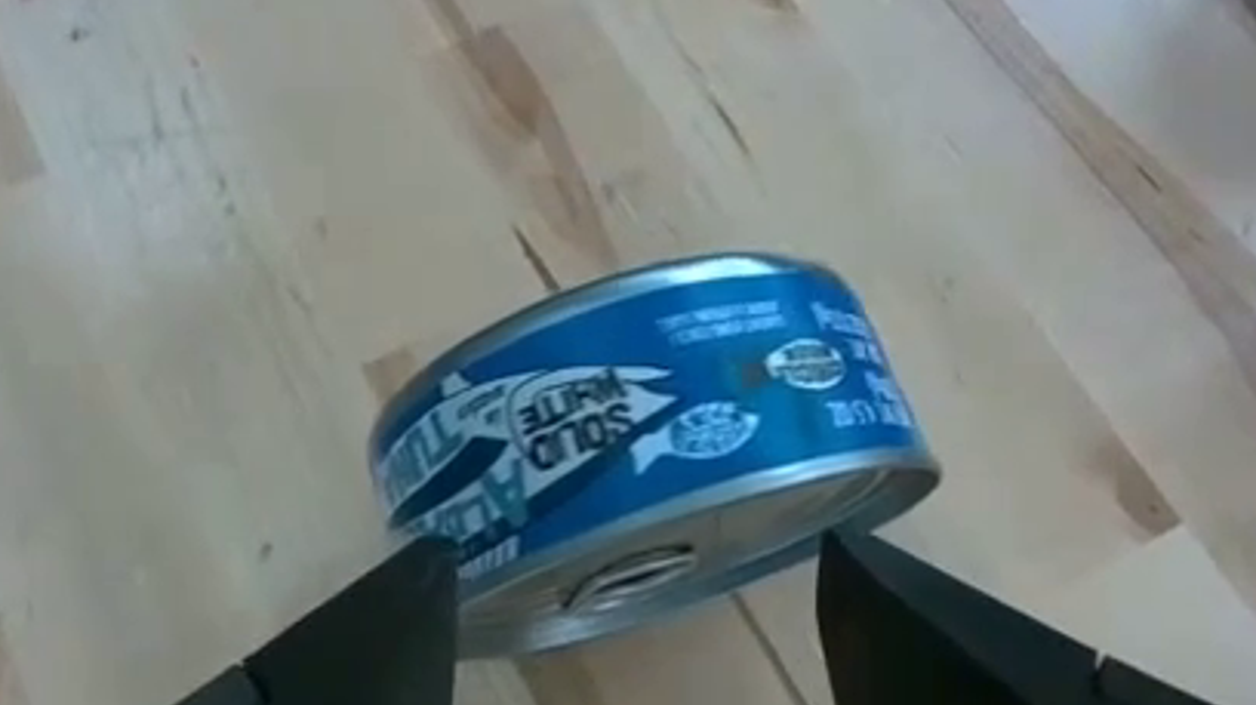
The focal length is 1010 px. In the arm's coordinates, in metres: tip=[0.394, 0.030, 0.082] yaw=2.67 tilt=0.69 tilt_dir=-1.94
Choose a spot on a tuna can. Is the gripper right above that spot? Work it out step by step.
Tuna can: at (635, 444)
Going straight down, the gripper lands at: (658, 660)
Gap right in the picture ≈ -0.002 m
Gap up in the picture ≈ 0.018 m
Picture right, in the arm's axes = (cos(yaw), sin(yaw)) = (cos(2.67), sin(2.67)) = (-0.891, 0.454)
Picture up, in the arm's axes = (-sin(yaw), cos(yaw)) = (-0.454, -0.891)
Move = gap right × picture right + gap up × picture up = -0.002 × (-0.891, 0.454) + 0.018 × (-0.454, -0.891) = (-0.006, -0.017) m
Goal = tip + move = (0.394, 0.030) + (-0.006, -0.017) = (0.388, 0.013) m
Length of the move = √((-0.006)² + (-0.017)²) = 0.018 m
Lined up (within 0.02 m)? 0.018 < 0.02, so yes
